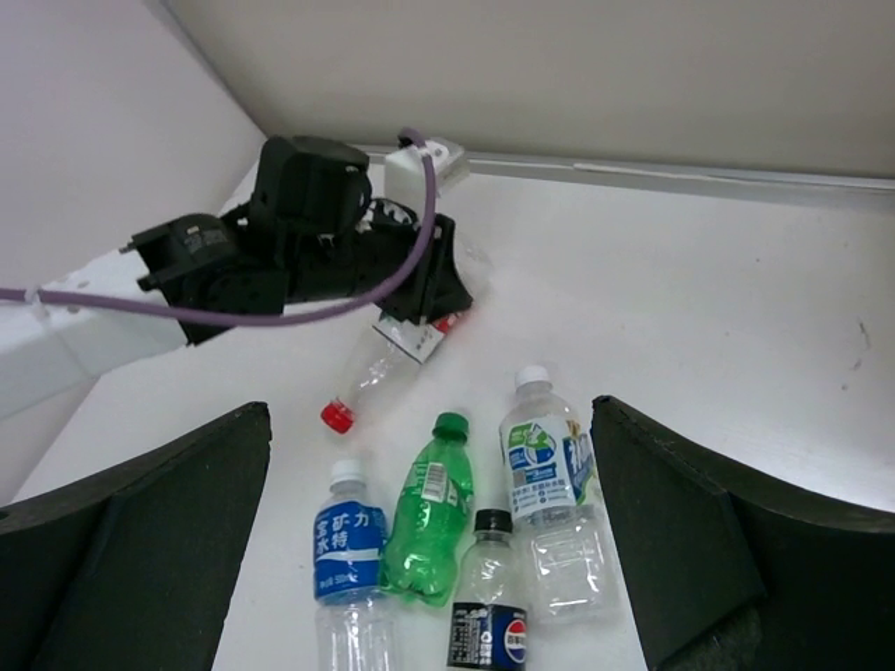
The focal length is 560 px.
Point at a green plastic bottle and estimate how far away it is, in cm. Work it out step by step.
Pixel: (437, 495)
Endpoints: (412, 598), (458, 414)
Span in the image = sqrt((458 - 412)^2 + (598 - 414)^2) = 190 px
Real span: about 15.7 cm
Distance = focal length * real span / span in the image = 560 * 15.7 / 190 = 46.3 cm
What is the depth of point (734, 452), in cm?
42.1
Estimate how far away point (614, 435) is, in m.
0.129
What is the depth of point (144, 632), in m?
0.087
